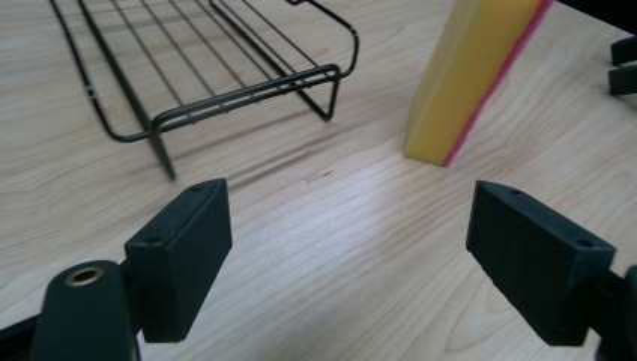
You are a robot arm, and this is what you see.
Which one is more in the foreground, the surface at (x=305, y=230) or the surface at (x=310, y=310)? surface at (x=310, y=310)
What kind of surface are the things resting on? A light surface with wood grain
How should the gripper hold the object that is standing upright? Gently, by its opposite sides
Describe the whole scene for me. A black wire rack stands at the upper left, and a yellow block with a pink layer, which looks like a sponge, stands upright to its right. Two dark gripper fingers reach in from the lower left and lower right, with an open space between them. Part of something dark shows at the upper right edge.
In this picture, how far from the camera is the surface at (x=486, y=286)? (in cm) Digits only. 16.4
Determine the distance from the sponge near (x=470, y=71) to the surface at (x=543, y=233). (in cm) Digits only. 11.5
